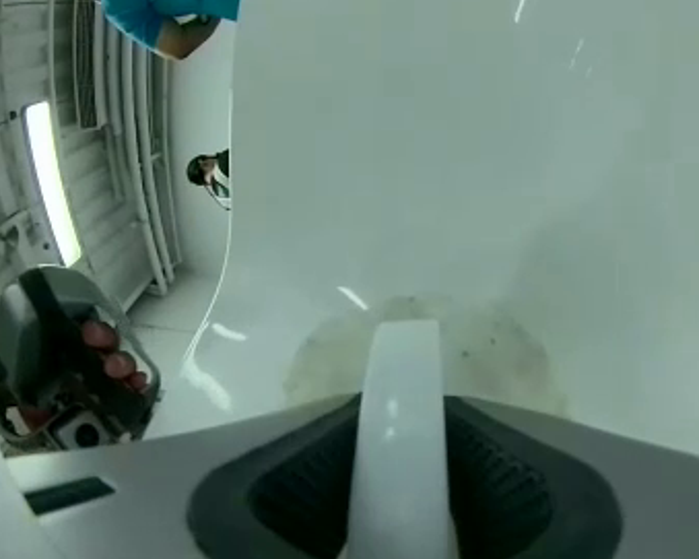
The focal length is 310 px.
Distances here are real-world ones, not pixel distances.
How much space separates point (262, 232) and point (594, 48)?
22.7 centimetres

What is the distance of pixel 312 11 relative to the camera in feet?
0.45

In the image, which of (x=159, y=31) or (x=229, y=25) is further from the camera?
(x=229, y=25)

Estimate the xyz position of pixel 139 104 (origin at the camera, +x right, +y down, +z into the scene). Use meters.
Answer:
(-1.788, -1.354, 2.175)

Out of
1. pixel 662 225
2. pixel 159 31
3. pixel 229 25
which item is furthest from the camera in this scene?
pixel 229 25

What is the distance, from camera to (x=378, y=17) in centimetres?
12.5

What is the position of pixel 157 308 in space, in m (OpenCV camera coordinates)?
(-2.028, 0.332, 3.188)

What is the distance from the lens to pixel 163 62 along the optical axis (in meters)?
2.16

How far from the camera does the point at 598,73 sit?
0.295 ft

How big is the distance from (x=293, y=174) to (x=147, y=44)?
1.01m

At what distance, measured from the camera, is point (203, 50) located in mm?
2142

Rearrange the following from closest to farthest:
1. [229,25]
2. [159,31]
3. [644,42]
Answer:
[644,42] → [159,31] → [229,25]

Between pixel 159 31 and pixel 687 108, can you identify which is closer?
pixel 687 108

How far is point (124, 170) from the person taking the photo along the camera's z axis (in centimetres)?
248.4

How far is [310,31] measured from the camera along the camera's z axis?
5.64 inches

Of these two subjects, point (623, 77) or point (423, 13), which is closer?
point (623, 77)

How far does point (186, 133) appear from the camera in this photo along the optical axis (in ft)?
8.62

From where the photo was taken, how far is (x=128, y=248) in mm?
2834

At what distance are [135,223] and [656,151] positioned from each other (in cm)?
354.4

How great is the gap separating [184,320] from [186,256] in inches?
32.70

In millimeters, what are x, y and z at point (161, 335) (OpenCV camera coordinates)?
(-1852, 567, 2978)

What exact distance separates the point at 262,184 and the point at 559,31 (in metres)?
0.19

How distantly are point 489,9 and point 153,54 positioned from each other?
316.6 cm
